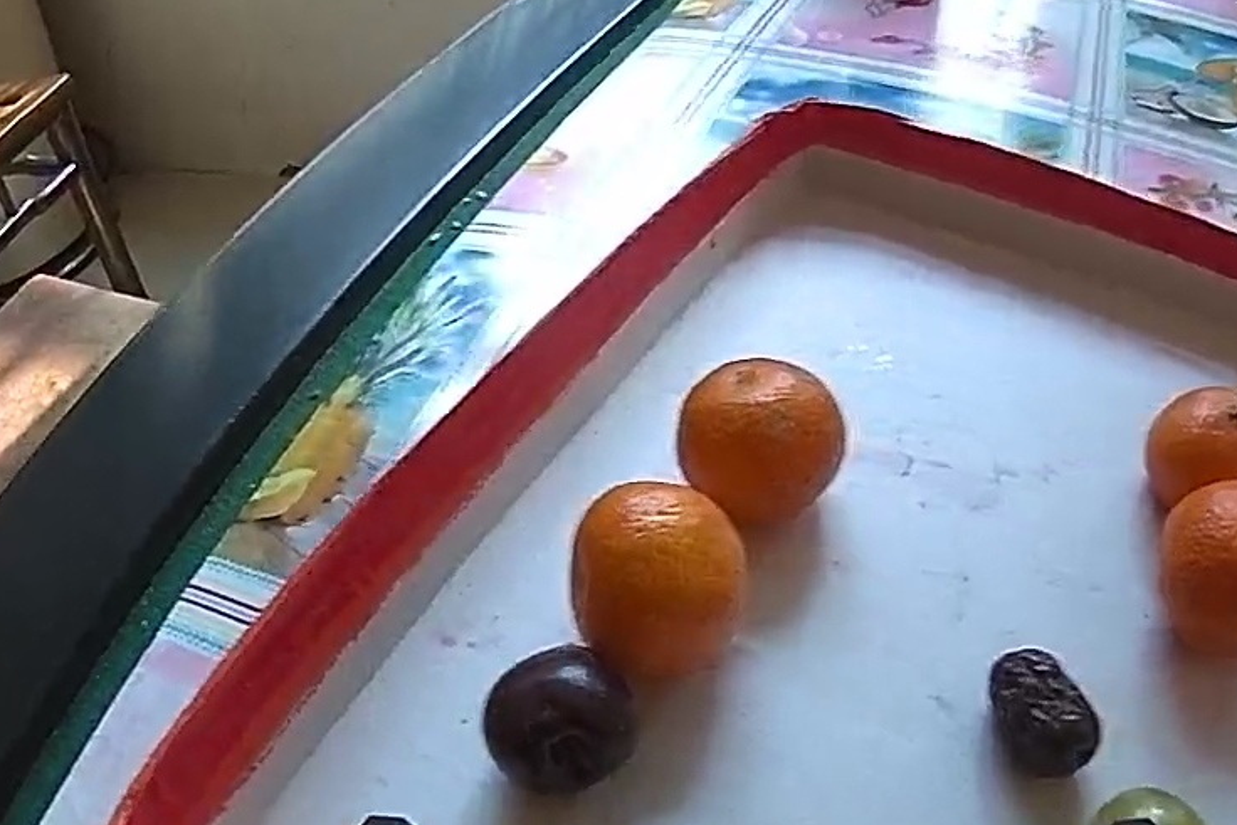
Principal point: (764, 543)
Operator: What are the camera-frame x, y, z coordinates of the tangerine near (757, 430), in mm? The axes are x right, y down, z forward.
Robot: (-1, -24, 201)
